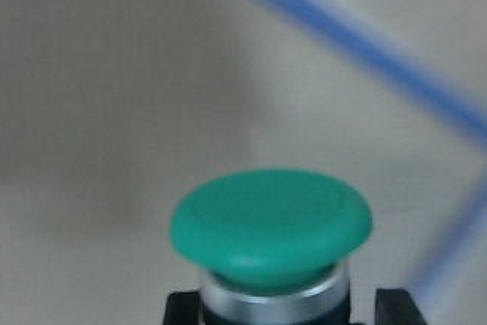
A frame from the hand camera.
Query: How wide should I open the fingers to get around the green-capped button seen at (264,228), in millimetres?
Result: Approx. 41 mm.
